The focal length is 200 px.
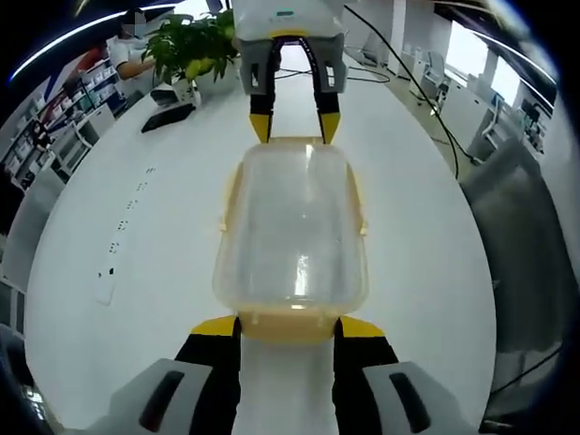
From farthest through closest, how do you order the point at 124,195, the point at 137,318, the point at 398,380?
the point at 124,195
the point at 137,318
the point at 398,380

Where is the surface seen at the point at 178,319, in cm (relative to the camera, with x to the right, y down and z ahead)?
(-12.3, 11.0, 17.1)

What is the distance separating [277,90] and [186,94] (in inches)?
11.47

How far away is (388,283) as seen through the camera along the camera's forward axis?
0.19 meters

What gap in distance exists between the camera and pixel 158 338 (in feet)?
0.51

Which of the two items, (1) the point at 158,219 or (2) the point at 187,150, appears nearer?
(1) the point at 158,219

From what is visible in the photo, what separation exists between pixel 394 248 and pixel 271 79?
8.90 inches

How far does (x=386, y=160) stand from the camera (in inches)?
11.67

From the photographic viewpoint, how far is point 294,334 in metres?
0.11

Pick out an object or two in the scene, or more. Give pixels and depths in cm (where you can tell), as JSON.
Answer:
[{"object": "grey chair", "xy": [529, 230]}, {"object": "clear plastic container", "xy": [294, 234]}, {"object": "potted plant", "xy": [194, 47]}, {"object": "dark phone", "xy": [171, 115], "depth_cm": 43.3}, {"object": "white table", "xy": [132, 230], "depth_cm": 23.7}]

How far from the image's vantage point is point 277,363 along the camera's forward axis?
149 millimetres

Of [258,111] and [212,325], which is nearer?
[212,325]

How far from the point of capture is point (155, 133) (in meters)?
0.41

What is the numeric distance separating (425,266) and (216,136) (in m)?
0.41

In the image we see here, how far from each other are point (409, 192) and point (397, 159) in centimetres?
7.6

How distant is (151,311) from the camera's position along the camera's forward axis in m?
0.17

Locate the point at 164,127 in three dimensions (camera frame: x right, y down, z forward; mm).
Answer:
(-334, -246, 414)

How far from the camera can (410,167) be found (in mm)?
288
